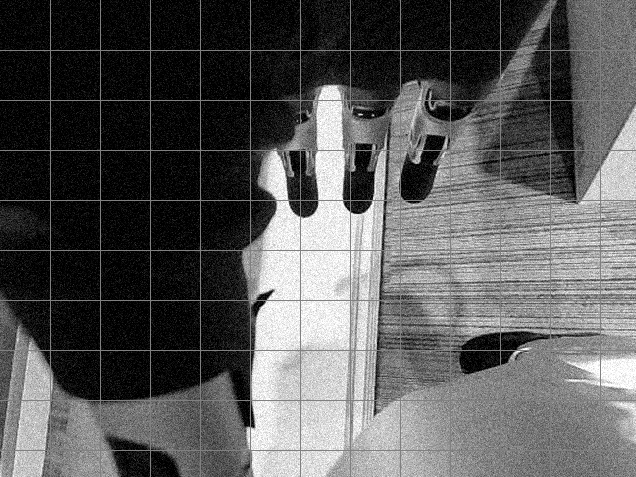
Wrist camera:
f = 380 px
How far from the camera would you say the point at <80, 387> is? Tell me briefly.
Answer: Close to 0.064 m.
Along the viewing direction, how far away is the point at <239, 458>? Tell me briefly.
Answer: Approximately 0.080 m.
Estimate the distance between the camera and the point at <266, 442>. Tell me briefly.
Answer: Maybe 0.435 m.
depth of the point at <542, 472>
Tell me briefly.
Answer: Roughly 0.097 m.
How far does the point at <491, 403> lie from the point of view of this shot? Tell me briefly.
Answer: 0.129 m from the camera.
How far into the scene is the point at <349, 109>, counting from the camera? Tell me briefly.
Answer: 0.126 m, roughly.
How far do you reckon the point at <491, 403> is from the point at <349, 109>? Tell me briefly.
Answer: Around 0.113 m, point to point.
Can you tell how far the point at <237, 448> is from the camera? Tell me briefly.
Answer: Approximately 0.079 m.
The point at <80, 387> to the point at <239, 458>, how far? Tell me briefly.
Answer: Best guess: 0.036 m.
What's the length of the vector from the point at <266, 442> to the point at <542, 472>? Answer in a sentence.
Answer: They're about 0.401 m apart.
